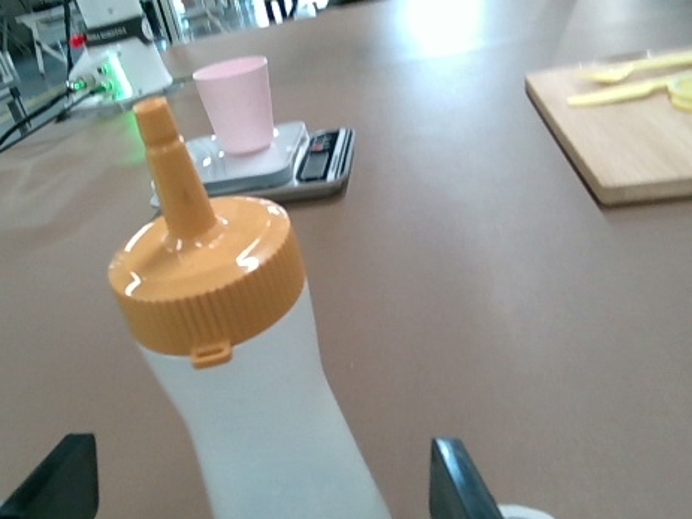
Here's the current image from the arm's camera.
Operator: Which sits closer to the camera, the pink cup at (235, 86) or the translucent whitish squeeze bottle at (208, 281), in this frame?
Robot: The translucent whitish squeeze bottle.
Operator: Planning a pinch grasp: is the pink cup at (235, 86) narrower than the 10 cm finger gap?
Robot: yes
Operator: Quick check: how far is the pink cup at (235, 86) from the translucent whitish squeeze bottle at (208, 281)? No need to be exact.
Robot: The distance is about 44 cm.
